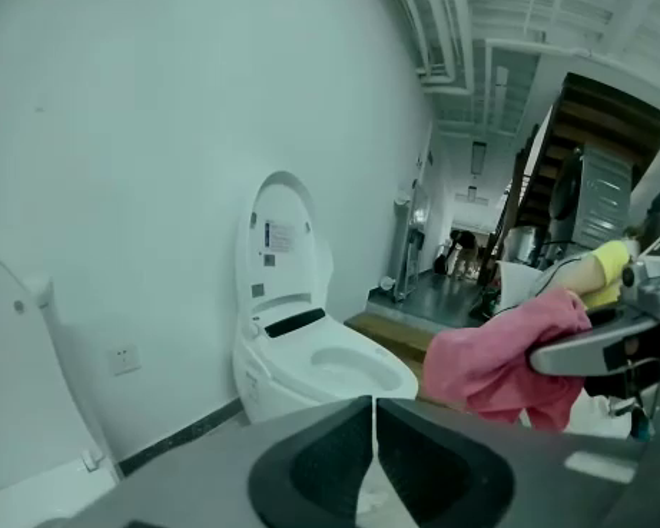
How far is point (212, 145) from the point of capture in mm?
599

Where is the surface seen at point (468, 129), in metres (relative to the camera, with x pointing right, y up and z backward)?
(1.857, 1.977, -2.463)

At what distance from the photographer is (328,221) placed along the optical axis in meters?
1.169

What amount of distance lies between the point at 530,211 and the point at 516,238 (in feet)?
2.888

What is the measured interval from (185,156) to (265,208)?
29.1cm

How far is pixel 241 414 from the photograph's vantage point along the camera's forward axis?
32.98 inches

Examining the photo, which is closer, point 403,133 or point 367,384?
point 367,384

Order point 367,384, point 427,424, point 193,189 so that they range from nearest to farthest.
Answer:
point 427,424 → point 193,189 → point 367,384

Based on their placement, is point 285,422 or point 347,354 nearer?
point 285,422

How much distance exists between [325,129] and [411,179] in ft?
5.015

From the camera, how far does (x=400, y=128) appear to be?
1667 millimetres

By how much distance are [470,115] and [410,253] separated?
2150 mm

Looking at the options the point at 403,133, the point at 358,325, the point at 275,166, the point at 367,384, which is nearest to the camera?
the point at 367,384

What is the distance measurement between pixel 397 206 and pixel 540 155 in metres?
1.900

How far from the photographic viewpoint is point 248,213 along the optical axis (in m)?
0.654

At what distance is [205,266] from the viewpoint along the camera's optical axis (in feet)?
2.204

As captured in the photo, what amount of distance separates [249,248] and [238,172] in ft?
0.854

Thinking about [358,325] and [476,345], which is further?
[358,325]

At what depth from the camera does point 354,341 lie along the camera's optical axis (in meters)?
0.793

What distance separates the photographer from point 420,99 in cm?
190.8

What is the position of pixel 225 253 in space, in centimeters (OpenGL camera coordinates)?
(-35.7, 3.9, -72.6)

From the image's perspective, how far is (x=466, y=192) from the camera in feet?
14.000

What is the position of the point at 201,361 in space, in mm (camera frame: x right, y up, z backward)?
(-475, -334, -692)
